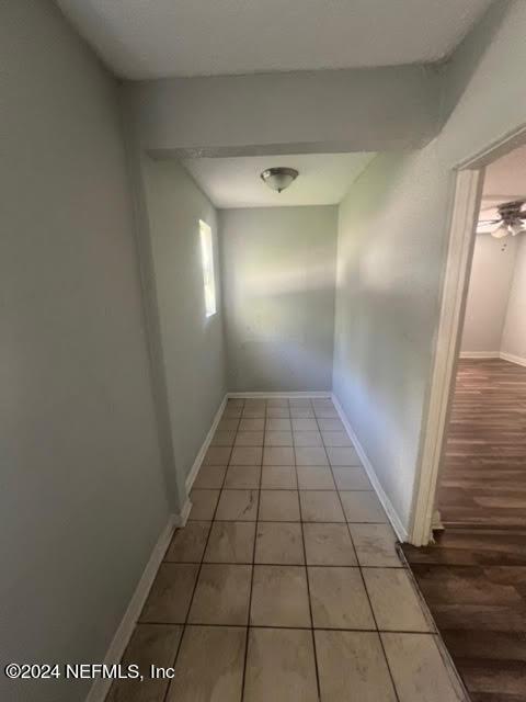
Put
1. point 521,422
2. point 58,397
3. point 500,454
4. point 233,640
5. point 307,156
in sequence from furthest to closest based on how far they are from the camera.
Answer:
point 521,422
point 500,454
point 307,156
point 233,640
point 58,397

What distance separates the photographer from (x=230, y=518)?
1.73 meters

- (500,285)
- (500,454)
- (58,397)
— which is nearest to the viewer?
(58,397)

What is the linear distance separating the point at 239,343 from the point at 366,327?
66.2 inches

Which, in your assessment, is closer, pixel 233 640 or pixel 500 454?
pixel 233 640

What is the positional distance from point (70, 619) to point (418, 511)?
1.51 m

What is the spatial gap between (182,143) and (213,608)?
208 centimetres

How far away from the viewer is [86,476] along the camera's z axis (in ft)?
3.09

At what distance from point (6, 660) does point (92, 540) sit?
321 mm

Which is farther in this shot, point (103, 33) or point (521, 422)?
point (521, 422)

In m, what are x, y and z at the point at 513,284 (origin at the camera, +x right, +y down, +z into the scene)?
(4.27, -1.13, 4.71)

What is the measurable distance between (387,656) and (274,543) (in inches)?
25.3

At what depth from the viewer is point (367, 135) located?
3.88ft

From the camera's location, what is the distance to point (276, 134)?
1.19 m

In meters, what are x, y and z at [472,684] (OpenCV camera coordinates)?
(0.75, 1.19, 0.99)

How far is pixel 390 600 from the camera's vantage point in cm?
126

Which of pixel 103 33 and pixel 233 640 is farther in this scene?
pixel 233 640

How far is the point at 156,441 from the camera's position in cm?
149

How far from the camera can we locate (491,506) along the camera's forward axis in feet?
5.69

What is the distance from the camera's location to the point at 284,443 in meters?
2.52

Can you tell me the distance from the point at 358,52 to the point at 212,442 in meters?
2.64

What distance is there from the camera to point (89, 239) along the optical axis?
3.24 ft

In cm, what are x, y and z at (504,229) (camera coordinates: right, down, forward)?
(284, -142, 325)
